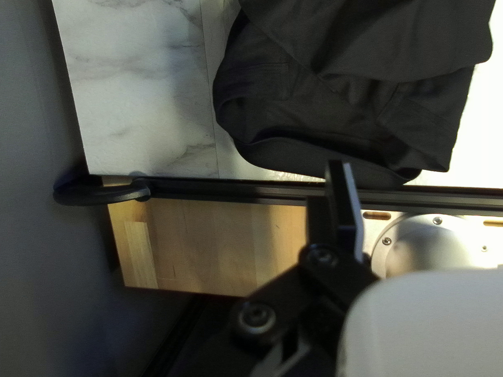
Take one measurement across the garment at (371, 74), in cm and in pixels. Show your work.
Real size: about 21.5 cm
Edges: (216, 74), (471, 74)
Size in pixels = 471 - 216 = 255 px
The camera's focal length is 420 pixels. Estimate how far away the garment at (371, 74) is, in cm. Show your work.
Depth = focal length * real size / size in pixels = 420 * 21.5 / 255 = 35.4 cm
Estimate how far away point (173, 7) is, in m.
0.396
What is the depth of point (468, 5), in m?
0.337
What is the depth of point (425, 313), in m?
0.070
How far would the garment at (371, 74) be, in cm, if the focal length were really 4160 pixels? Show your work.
Depth = focal length * real size / size in pixels = 4160 * 21.5 / 255 = 350.7 cm
